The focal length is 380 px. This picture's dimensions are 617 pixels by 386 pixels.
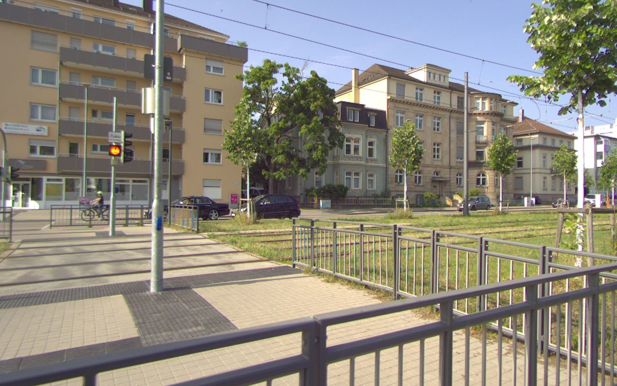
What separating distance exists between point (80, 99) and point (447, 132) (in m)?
45.8

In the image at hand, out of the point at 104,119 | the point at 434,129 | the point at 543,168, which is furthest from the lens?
the point at 543,168

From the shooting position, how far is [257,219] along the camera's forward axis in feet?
62.2

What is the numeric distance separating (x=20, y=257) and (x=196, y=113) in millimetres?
28109

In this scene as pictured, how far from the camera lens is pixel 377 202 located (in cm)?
4331

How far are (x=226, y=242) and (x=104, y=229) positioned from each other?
228 inches

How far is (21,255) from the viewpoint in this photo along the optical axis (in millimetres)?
8683

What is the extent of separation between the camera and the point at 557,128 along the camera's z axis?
2892 inches

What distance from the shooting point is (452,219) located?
20151 mm

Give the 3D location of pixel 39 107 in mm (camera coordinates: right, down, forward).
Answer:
(-21572, -6549, 30205)

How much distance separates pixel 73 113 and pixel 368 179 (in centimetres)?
3216

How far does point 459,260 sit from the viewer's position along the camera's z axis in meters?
8.32

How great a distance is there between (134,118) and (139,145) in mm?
2310

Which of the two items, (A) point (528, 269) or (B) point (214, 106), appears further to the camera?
(B) point (214, 106)

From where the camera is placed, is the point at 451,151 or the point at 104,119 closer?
the point at 104,119

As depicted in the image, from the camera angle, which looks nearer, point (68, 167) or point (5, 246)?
point (5, 246)

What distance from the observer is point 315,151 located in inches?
1367

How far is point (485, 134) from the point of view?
56.4 metres

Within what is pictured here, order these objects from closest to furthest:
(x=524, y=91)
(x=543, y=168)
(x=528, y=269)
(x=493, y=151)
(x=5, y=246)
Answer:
1. (x=524, y=91)
2. (x=528, y=269)
3. (x=5, y=246)
4. (x=493, y=151)
5. (x=543, y=168)

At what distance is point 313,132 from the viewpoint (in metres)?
34.2

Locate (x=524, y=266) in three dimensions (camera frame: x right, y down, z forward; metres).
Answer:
(4.30, 1.39, 7.49)

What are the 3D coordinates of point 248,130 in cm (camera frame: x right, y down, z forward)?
(-277, -276, 1725)

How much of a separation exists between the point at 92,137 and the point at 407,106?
37.4 metres
